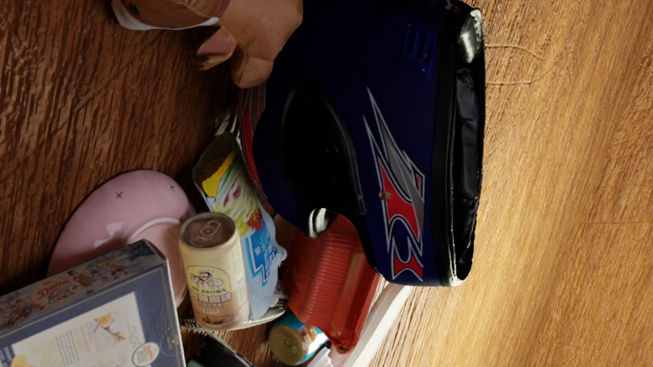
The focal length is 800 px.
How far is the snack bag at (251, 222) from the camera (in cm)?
86.3
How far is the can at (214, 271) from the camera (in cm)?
79.7
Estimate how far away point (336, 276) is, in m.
0.959
